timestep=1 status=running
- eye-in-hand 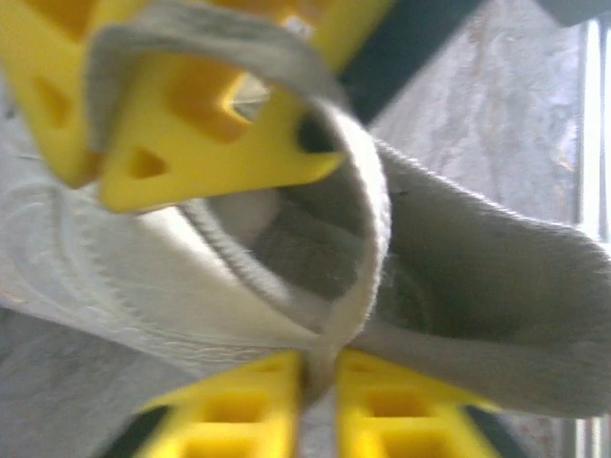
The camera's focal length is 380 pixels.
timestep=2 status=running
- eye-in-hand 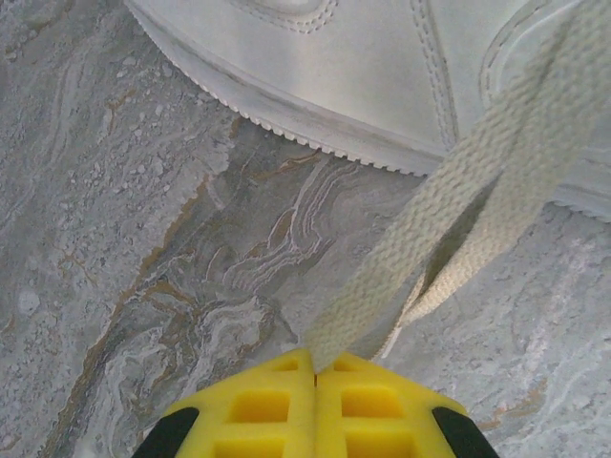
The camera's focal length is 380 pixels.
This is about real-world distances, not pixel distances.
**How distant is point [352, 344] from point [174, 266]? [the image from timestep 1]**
Point [174, 266] and point [352, 344] are 4.2 cm apart.

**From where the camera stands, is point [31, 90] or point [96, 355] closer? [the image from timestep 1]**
Between point [31, 90] and point [96, 355], the lens is nearest to point [31, 90].

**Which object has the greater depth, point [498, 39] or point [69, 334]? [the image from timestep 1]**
Comparing point [498, 39] with point [69, 334], the object at greater depth is point [498, 39].

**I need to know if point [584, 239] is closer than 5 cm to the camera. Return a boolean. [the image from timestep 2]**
False

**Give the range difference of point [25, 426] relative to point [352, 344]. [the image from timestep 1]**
Point [25, 426] sits deeper in the scene than point [352, 344], by 5.0 cm.

